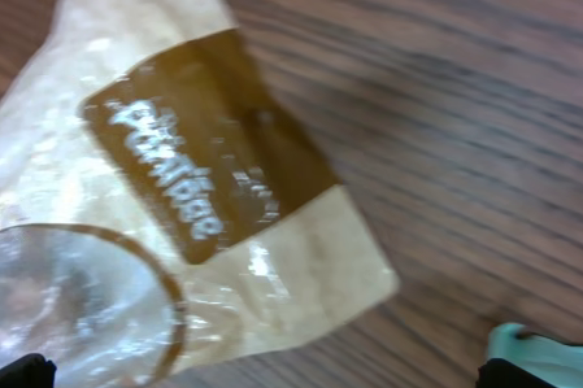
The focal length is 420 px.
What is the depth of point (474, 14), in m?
0.136
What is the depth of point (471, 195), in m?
0.144
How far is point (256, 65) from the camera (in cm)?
15.4
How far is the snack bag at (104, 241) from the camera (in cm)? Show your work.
True span ≈ 13.2 cm
Edge pixels: (49, 37), (142, 383)
Span in the image = sqrt((142 - 49)^2 + (383 - 37)^2) = 358 px
Depth = focal length * true span / span in the image = 420 * 13.2 / 358 = 15.5 cm
